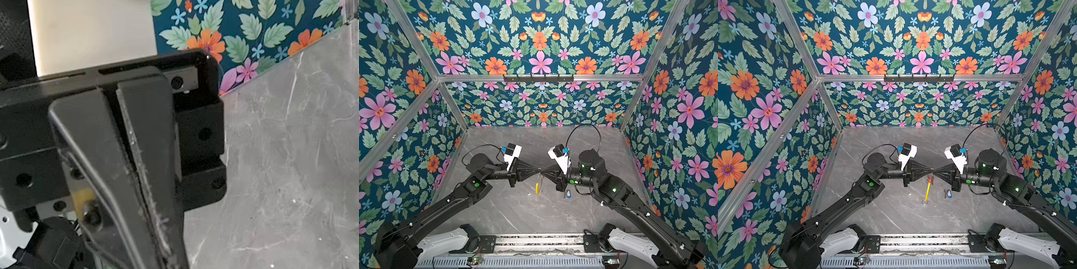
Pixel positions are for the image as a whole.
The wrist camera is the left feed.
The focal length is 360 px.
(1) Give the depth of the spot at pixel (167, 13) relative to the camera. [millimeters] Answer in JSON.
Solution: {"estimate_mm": 731}
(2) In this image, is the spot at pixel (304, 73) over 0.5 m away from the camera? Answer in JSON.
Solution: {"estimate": true}
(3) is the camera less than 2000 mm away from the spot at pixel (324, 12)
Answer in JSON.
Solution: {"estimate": true}
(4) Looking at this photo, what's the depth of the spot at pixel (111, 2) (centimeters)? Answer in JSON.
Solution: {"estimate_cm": 13.8}
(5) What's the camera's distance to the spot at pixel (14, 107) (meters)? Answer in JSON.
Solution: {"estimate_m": 0.132}
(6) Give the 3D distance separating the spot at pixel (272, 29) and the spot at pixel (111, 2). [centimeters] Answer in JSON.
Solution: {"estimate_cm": 76.2}
